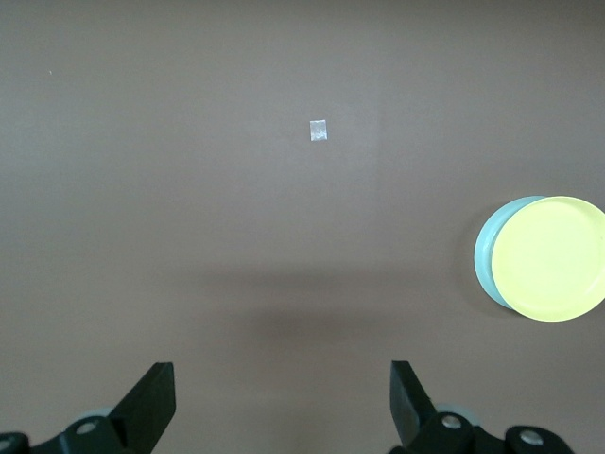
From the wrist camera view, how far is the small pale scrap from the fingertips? approximately 443 millimeters
